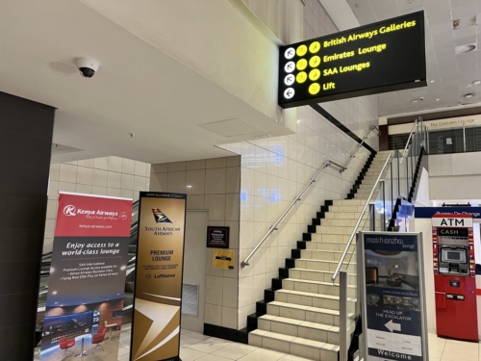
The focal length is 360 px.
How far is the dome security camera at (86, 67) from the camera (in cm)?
261.7
